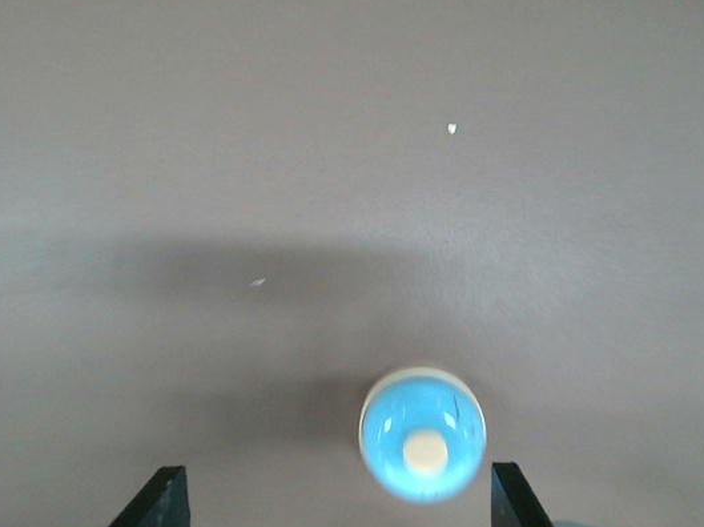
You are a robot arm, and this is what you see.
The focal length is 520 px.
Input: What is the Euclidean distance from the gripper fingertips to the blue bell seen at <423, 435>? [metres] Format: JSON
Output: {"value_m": 0.075}
